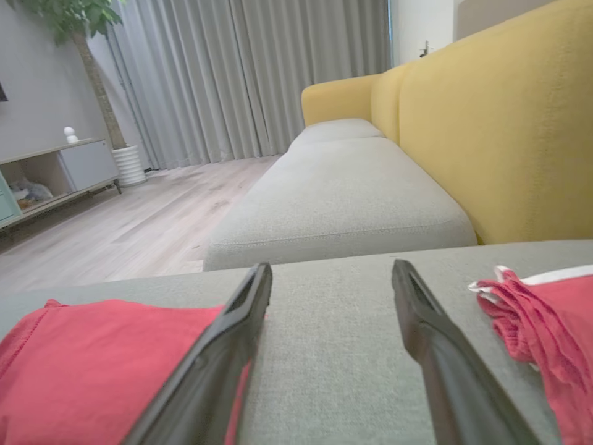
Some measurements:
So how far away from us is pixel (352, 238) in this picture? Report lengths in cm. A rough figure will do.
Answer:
Roughly 56 centimetres.
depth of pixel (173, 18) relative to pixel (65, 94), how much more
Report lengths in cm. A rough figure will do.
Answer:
Roughly 47 centimetres.
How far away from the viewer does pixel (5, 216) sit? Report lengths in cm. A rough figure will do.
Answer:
Roughly 194 centimetres.
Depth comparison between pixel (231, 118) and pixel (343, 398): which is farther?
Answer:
Pixel (231, 118).
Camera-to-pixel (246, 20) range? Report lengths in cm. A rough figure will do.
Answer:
Roughly 325 centimetres.
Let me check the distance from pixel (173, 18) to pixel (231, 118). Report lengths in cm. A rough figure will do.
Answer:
Roughly 108 centimetres.
